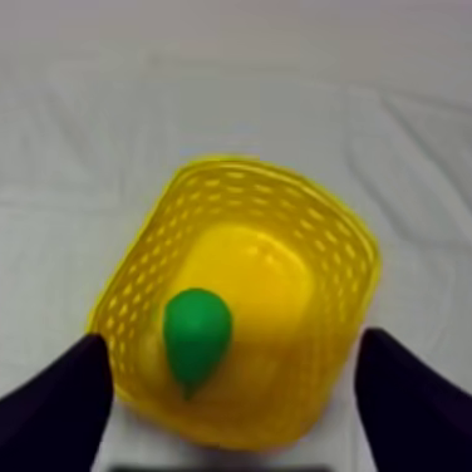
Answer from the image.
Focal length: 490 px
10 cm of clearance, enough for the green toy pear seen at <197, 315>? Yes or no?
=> yes
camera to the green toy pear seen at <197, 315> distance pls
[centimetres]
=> about 39.1 cm
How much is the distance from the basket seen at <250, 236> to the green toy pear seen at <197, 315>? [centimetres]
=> about 10.6 cm
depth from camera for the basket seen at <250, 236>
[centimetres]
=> about 46.4 cm
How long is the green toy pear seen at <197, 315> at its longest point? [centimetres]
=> about 8.7 cm
